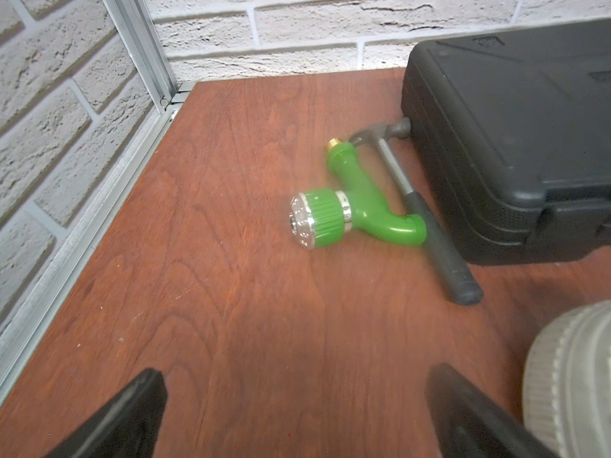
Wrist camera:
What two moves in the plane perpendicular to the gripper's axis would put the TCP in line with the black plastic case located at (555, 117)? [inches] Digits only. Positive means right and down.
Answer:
(6.0, -2.5)
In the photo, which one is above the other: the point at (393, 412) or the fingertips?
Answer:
The fingertips.
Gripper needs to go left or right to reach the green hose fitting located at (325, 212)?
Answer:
right
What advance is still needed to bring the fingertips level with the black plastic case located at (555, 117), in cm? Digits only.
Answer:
11.0
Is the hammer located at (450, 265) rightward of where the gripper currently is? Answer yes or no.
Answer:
Yes.
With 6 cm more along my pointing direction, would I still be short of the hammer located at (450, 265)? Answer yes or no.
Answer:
Yes.
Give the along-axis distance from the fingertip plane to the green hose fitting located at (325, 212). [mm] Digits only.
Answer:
107
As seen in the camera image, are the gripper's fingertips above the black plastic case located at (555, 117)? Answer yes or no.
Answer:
No.
